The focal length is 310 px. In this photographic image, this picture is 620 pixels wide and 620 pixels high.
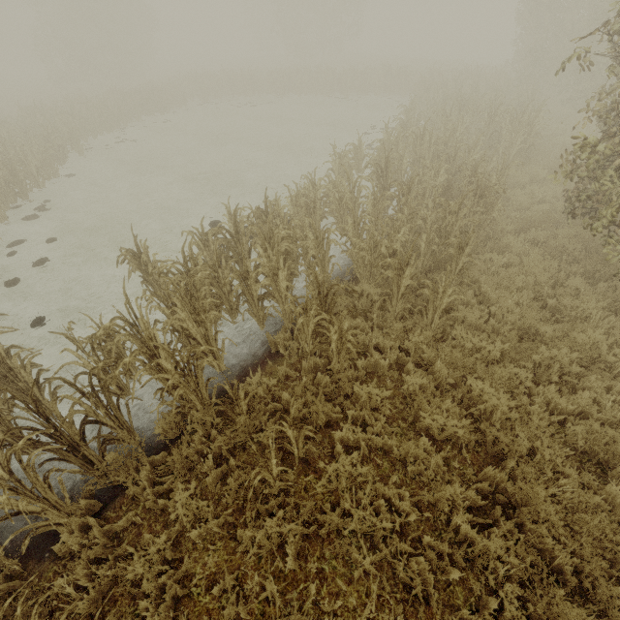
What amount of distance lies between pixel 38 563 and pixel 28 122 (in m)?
24.3

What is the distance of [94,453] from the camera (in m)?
4.21

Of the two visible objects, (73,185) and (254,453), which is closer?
(254,453)

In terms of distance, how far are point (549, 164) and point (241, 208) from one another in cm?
1055

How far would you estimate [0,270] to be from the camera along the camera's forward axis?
30.6 feet

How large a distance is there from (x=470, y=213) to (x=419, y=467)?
19.5 feet

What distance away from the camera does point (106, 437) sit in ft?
14.2

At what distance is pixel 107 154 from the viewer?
1777 cm

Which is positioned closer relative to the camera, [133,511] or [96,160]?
[133,511]

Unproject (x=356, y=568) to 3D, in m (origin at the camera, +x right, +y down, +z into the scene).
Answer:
(0.53, 2.94, 3.53)

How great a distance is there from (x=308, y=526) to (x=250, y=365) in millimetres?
2757

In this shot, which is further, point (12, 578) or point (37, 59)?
point (37, 59)

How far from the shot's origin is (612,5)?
5426mm

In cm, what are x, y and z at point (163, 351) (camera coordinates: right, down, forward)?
(-191, 54, 404)

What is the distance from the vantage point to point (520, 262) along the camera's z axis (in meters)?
7.36

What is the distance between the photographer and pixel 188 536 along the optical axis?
386 cm

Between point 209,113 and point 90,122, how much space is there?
823cm

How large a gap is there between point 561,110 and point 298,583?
22473mm

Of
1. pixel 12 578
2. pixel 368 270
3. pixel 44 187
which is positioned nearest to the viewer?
pixel 12 578

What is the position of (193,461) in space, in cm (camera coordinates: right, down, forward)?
(-170, 221, 452)

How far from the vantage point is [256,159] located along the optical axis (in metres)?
16.2

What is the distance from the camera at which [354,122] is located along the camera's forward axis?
2009cm

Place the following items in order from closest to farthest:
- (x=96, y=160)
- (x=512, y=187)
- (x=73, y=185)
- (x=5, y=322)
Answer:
(x=5, y=322) → (x=512, y=187) → (x=73, y=185) → (x=96, y=160)
